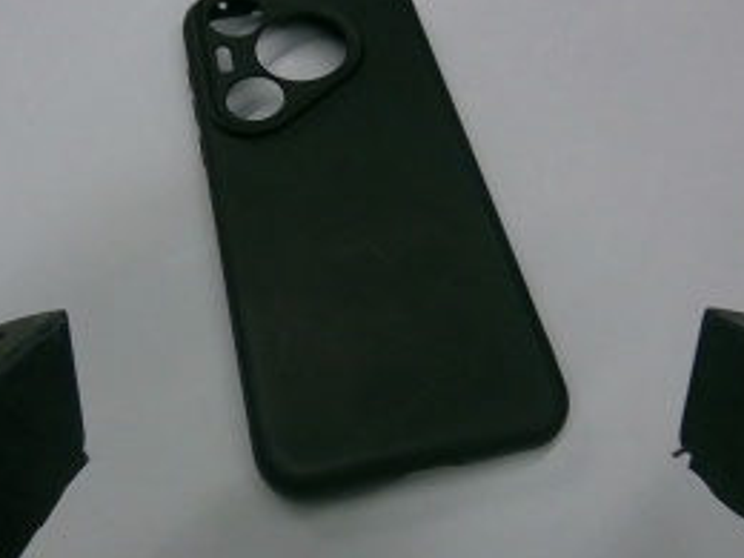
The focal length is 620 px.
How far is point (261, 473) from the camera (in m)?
0.15
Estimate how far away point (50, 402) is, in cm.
7.7
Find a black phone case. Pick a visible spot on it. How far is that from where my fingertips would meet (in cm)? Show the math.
Where the fingertips would meet: at (384, 327), depth ~ 11.4 cm
Black phone case: at (402, 379), depth ~ 15.3 cm
Forward = object depth - fingertip depth = 15.3 - 11.4 = 3.9 cm
Right of the fingertips ~ 0.8 cm
Down from the fingertips ~ 1.5 cm
Total distance = sqrt(forward**2 + right**2 + down**2) = sqrt(3.9**2 + 0.8**2 + 1.5**2) = 4.3 cm
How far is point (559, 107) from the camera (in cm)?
20.4
